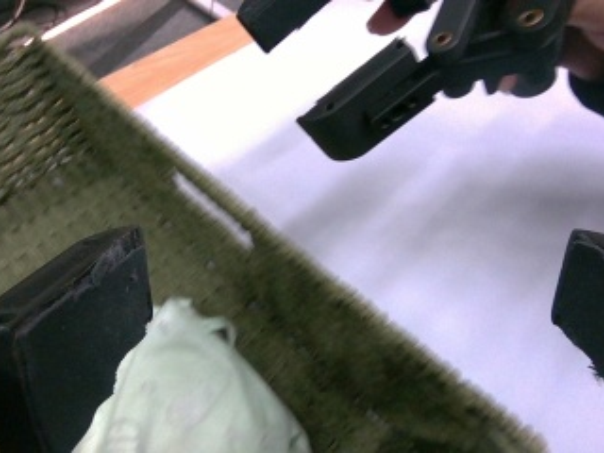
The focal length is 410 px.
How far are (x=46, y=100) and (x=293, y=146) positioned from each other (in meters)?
0.201

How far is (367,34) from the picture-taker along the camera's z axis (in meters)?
0.493

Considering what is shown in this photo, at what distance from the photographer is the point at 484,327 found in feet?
0.921

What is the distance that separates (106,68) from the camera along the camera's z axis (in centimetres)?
150.5

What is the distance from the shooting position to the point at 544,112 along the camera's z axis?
0.405m

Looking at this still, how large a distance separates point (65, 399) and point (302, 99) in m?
0.397

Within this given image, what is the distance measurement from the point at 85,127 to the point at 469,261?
0.324 metres

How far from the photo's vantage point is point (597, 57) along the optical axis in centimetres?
17.9

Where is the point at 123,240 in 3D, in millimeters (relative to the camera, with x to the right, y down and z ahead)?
(-34, 3, 78)

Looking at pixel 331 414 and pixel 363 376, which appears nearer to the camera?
pixel 363 376

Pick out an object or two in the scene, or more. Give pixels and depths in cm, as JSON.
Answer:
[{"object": "cloth", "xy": [197, 401], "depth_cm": 22.7}]

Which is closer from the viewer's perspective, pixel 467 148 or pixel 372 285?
pixel 372 285

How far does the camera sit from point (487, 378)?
0.859 feet

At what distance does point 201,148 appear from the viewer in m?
0.384

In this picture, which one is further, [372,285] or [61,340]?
[372,285]

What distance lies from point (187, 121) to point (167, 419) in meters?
0.279

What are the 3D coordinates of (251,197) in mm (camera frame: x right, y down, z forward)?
(-42, -25, 349)

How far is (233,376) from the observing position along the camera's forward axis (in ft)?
0.770
